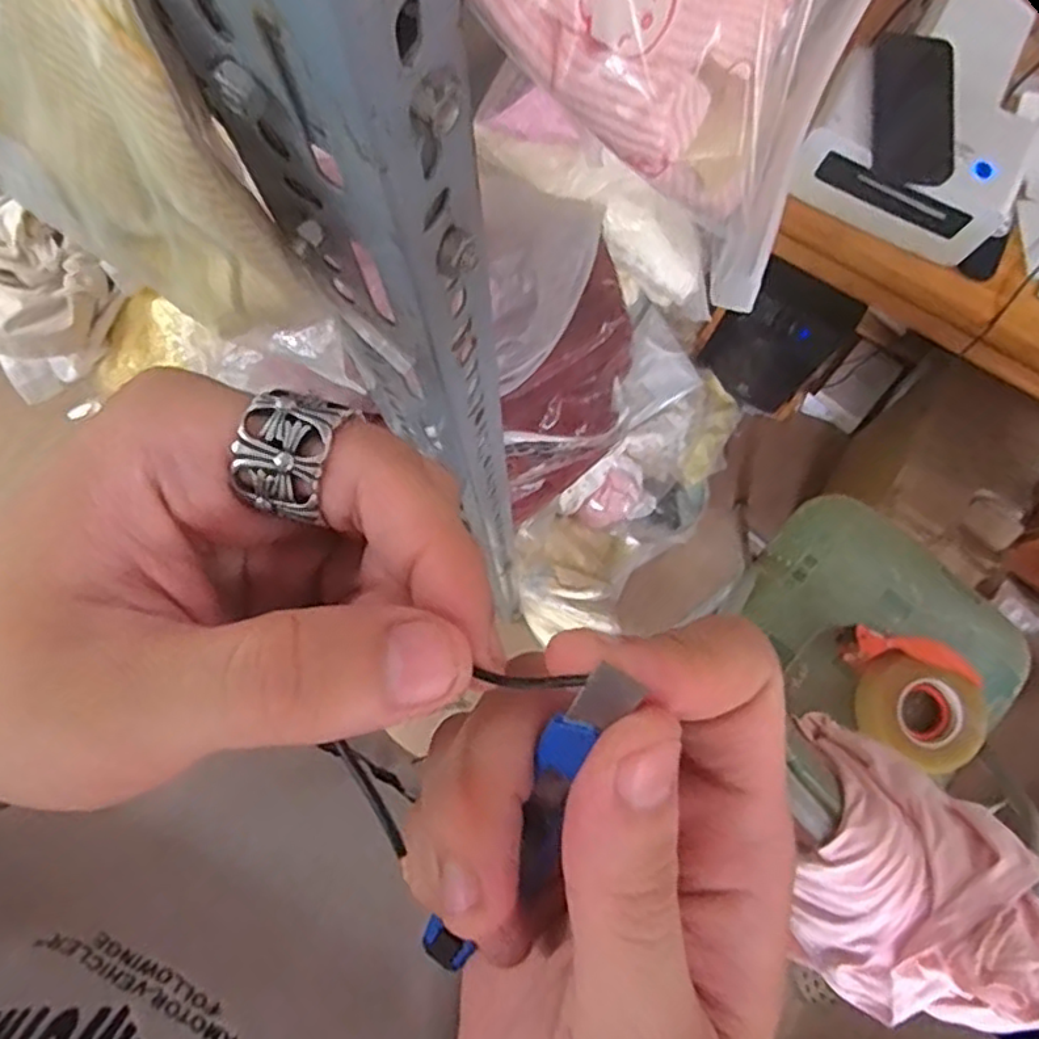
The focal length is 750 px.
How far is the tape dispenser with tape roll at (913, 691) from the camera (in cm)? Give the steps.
Edges: (839, 647), (986, 738)
Physical size across the line of sight ≈ 22.3 cm
Size in the image = √((986 - 839)² + (738 - 647)²) = 173 px
Depth = focal length × physical size / size in the image = 750 × 22.3 / 173 = 96.7 cm
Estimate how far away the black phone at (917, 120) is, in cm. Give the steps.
Edges: (910, 34), (910, 186)
Physical size across the line of sight ≈ 15.9 cm
Size in the image = 186 - 34 = 152 px
Depth = focal length × physical size / size in the image = 750 × 15.9 / 152 = 78.5 cm
